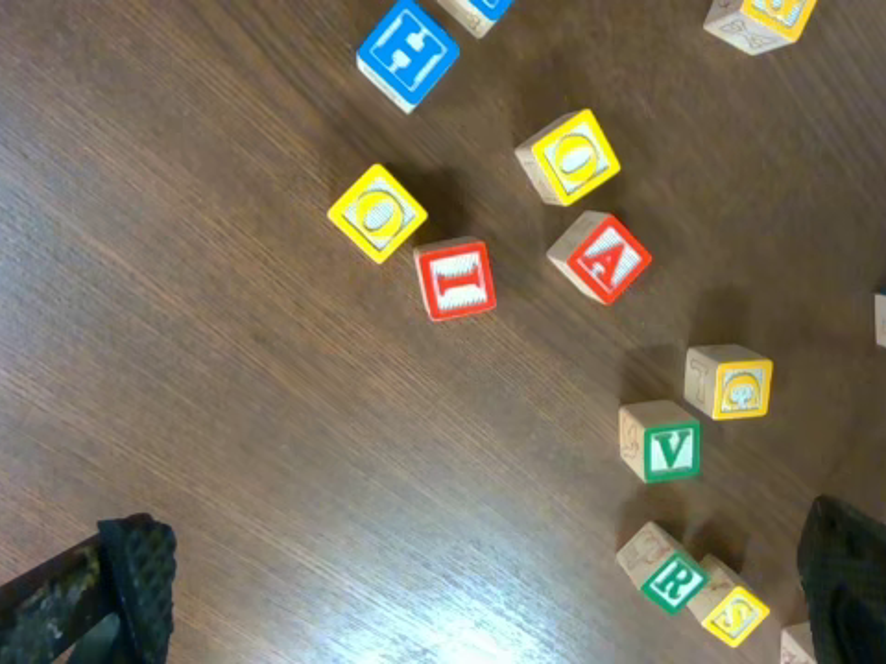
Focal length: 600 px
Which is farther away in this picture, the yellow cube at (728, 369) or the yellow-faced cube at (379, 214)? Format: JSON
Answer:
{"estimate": "yellow cube"}
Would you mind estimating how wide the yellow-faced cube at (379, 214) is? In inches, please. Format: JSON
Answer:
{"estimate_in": 1.2}
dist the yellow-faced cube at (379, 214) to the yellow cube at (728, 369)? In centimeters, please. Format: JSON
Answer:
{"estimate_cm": 18.3}
